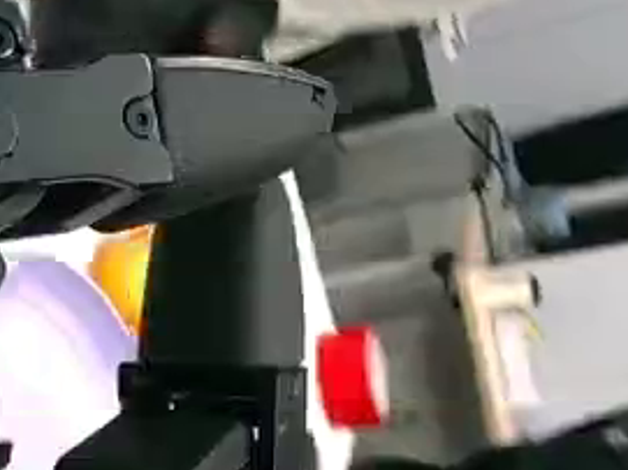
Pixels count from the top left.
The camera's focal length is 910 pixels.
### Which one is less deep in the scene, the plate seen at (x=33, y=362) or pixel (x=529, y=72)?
plate seen at (x=33, y=362)

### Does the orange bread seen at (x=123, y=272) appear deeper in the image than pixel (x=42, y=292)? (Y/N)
Y

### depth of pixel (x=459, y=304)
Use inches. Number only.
71.4

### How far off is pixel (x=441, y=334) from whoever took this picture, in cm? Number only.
185.8

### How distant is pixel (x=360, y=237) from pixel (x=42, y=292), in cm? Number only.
168.2

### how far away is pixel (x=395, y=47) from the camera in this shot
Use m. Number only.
1.200

